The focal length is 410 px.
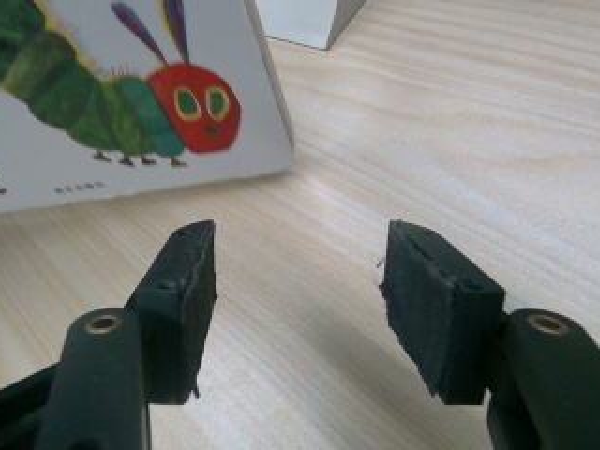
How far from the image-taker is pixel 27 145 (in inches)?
5.82

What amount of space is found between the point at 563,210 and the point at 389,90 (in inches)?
3.27

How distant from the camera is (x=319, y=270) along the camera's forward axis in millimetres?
157

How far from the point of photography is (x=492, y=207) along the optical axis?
0.494ft

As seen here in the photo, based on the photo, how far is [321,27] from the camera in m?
0.210

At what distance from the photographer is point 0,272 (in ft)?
0.657

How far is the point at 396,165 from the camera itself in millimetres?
167

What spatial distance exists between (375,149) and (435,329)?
108 mm

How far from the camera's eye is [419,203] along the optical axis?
15.8 centimetres

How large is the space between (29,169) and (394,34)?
0.572 ft

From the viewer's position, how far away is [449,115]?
0.170 m

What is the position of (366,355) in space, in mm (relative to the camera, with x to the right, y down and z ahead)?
(22, 44, 140)

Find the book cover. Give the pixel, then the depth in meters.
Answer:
[85, 104], 0.134 meters

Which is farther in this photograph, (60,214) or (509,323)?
(60,214)

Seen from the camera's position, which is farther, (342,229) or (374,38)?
(374,38)

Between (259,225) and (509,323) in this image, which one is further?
(259,225)

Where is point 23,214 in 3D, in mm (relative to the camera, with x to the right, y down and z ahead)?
(-155, -6, 214)

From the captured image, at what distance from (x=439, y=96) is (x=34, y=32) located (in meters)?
0.149
